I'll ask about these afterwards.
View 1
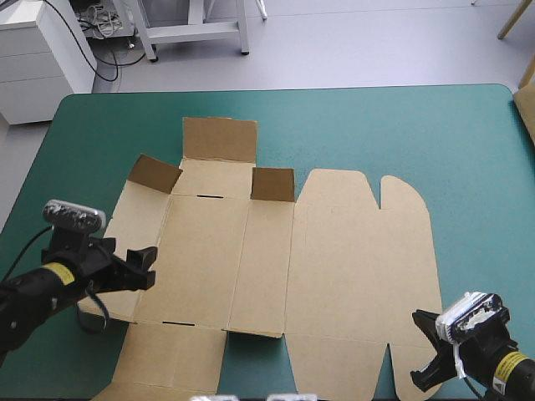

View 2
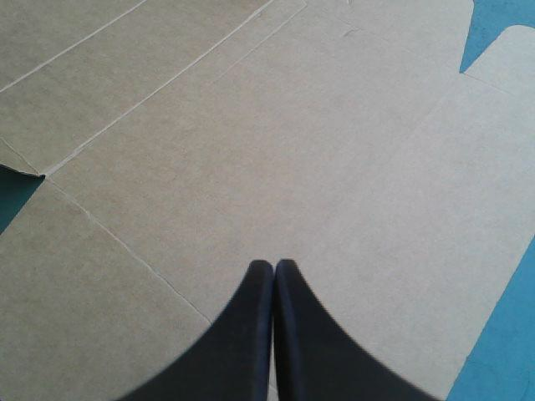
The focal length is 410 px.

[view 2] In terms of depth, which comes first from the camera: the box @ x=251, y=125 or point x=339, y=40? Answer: the box @ x=251, y=125
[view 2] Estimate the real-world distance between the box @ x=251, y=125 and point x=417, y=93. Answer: 13.6cm
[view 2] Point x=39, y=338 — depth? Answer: 23.0cm
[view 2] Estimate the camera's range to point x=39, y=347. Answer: 22.7cm
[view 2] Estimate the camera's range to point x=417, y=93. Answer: 33.3cm
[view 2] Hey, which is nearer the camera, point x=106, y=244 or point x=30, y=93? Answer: point x=106, y=244
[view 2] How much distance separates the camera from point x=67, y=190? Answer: 28.1cm
